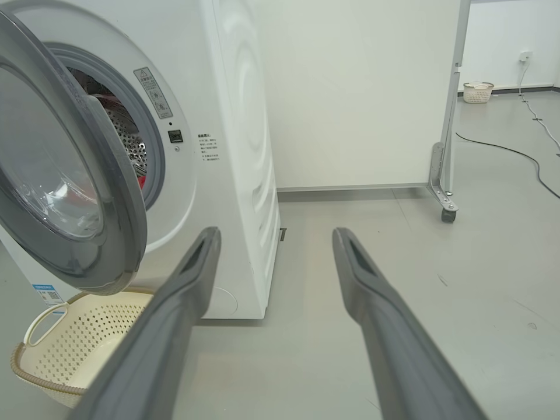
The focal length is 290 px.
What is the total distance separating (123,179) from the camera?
317mm

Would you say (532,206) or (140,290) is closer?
(140,290)

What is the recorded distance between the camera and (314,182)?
1.088m

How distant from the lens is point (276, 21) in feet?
2.804

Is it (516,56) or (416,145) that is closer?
(416,145)

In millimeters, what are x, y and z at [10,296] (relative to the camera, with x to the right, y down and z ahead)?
(-857, 273, 824)

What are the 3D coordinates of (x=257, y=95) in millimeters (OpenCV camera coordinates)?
(-56, -276, 710)

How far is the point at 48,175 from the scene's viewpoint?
563 millimetres

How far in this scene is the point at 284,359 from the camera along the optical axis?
1.882ft

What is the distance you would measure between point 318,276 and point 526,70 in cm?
271.7

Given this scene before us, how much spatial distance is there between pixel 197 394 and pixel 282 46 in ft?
3.059

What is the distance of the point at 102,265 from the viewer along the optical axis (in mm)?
428

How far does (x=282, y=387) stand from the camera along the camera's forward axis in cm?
52.2

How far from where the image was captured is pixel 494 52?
2308mm

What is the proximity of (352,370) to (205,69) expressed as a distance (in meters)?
0.582

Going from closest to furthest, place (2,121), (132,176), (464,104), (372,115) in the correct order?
1. (132,176)
2. (2,121)
3. (372,115)
4. (464,104)

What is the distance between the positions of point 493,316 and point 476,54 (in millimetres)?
2471

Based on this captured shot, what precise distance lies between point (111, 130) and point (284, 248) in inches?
26.49

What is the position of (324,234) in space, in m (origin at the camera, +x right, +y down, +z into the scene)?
(0.148, 0.081, 0.969)

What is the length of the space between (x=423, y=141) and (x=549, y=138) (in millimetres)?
1069

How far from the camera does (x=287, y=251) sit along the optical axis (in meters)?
0.902

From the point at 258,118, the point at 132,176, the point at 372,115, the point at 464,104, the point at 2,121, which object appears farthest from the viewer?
the point at 464,104
